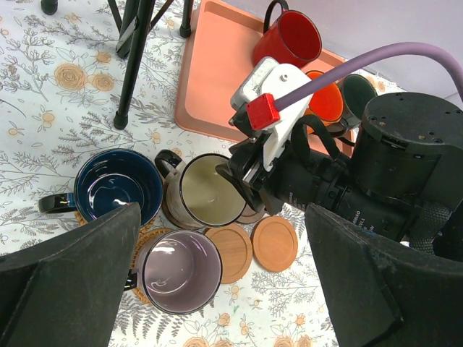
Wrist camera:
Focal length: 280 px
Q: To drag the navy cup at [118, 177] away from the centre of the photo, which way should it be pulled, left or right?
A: left
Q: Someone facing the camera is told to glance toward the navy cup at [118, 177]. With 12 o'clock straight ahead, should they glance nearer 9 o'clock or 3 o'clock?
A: 3 o'clock
